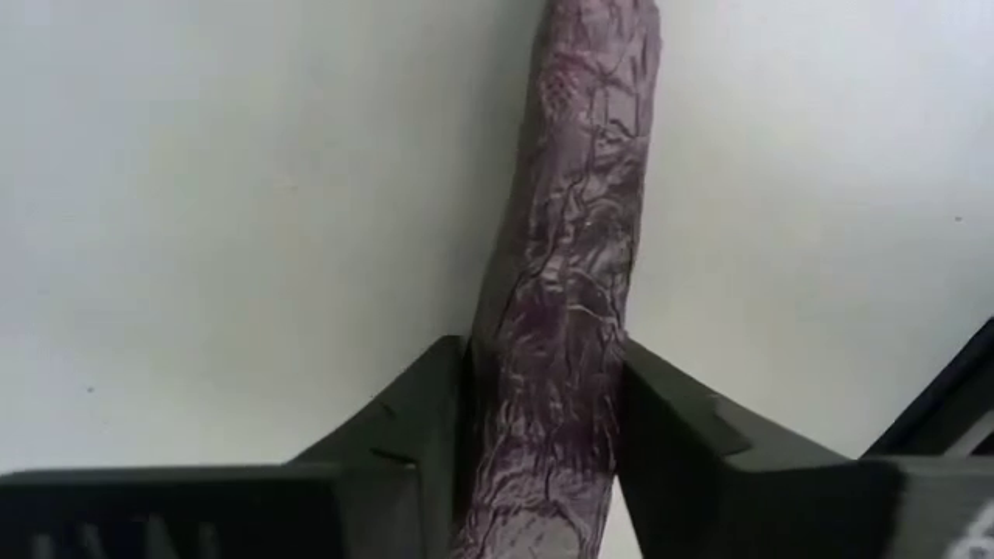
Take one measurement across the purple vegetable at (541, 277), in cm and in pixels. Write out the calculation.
Real span: about 2.4 cm
Edge pixels: (488, 272), (628, 287)
Apparent span = sqrt((628 - 488)^2 + (287 - 272)^2) = 141 px
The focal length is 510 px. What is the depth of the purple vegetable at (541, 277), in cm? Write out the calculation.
Depth = focal length * real span / apparent span = 510 * 2.4 / 141 = 8.7 cm
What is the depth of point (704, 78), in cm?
9.7
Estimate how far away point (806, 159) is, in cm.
10.4
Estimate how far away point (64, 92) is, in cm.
8.8
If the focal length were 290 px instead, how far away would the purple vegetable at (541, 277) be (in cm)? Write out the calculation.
Depth = focal length * real span / apparent span = 290 * 2.4 / 141 = 4.9 cm
